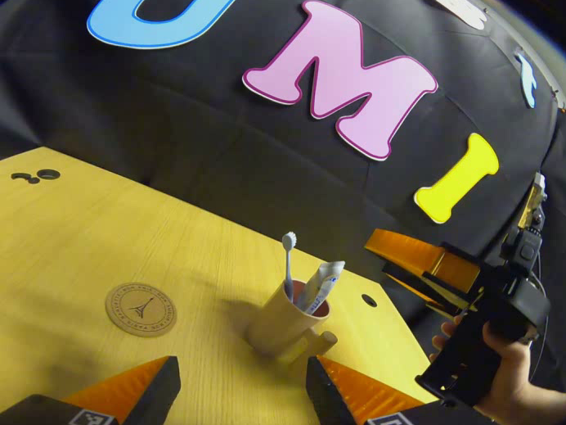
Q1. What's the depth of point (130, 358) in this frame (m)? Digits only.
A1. 0.195

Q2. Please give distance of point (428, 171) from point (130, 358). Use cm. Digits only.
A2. 72.1

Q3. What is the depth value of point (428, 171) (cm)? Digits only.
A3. 59.1

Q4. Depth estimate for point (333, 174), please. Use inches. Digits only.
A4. 23.0

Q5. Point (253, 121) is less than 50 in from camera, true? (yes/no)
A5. yes

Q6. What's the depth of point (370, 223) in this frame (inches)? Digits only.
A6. 26.0

